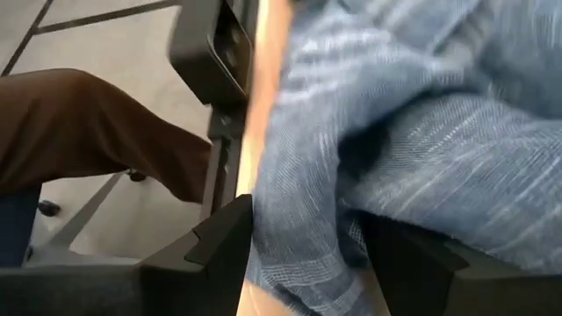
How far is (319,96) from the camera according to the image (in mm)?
96

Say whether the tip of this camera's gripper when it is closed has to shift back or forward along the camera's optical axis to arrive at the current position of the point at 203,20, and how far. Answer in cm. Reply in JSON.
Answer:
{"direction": "forward", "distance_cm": 3.7}

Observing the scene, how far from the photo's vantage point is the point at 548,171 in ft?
0.207

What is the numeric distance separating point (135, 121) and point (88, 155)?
11.1 cm

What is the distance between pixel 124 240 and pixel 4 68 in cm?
172.4

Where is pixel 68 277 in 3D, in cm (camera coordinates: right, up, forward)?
(-2.6, -1.4, 3.4)

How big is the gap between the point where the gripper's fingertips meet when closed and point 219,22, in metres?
0.112

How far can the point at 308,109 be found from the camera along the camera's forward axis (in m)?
0.096

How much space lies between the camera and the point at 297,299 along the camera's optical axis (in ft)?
0.304

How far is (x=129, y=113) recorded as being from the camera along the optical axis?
58.4 cm

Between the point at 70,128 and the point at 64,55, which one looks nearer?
the point at 70,128

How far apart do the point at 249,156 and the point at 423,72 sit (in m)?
0.103

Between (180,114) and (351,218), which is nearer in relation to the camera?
(351,218)

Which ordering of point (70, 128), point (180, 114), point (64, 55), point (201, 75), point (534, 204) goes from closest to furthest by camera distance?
point (534, 204) → point (201, 75) → point (70, 128) → point (180, 114) → point (64, 55)

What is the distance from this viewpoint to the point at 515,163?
6.6cm

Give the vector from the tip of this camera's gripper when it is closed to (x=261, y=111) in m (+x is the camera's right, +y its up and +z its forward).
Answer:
(-0.024, 0.048, 0.068)

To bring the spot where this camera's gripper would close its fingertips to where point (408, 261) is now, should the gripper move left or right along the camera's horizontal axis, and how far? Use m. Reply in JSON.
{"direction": "right", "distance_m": 0.023}

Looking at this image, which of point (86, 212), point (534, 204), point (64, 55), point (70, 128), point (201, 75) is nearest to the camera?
point (534, 204)

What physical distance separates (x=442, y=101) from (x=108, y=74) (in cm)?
172.3

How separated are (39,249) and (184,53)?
0.896 m

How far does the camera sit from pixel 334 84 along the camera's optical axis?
9.4 cm

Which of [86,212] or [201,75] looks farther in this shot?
[86,212]

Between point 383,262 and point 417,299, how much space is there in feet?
0.057

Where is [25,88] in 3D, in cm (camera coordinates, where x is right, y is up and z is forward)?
(-45.3, 12.6, 49.5)

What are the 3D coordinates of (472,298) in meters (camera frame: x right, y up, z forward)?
(0.036, -0.026, 0.054)

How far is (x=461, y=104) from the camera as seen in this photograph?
0.259 feet

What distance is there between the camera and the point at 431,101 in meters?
0.084
